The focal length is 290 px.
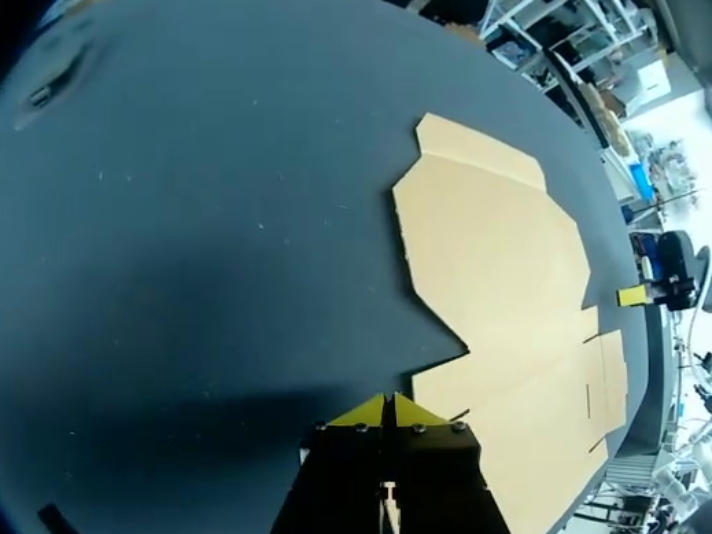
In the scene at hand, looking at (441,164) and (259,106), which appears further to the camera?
(441,164)

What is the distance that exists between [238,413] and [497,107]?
386mm

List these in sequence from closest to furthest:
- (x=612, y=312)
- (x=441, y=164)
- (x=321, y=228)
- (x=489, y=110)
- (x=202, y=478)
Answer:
(x=202, y=478) → (x=321, y=228) → (x=441, y=164) → (x=489, y=110) → (x=612, y=312)

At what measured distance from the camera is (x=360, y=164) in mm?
171

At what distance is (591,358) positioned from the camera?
239mm

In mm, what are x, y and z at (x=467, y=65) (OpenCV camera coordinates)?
(136, -275, 295)

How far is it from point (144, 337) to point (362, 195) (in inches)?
5.37

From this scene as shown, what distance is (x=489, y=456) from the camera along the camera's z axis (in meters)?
0.150

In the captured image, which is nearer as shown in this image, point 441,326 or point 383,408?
point 383,408

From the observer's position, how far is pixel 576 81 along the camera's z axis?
3.076 ft

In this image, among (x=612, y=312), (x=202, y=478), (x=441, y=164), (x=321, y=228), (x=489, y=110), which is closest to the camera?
(x=202, y=478)

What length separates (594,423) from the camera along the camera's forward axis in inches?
8.67

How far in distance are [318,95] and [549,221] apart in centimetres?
25.4

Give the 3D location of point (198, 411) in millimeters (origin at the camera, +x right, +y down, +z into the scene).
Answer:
(-71, 59, 100)

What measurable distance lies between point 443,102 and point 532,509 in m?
0.393

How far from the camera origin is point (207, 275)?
11.9 centimetres

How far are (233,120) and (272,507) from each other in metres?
0.206

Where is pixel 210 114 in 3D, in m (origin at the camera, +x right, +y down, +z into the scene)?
(-0.089, -0.092, 0.140)

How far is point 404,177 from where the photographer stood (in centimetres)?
18.1

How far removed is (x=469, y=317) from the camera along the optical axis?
6.77 inches

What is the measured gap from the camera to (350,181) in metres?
0.164

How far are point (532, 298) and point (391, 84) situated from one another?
218 millimetres

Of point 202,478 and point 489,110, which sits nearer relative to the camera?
point 202,478
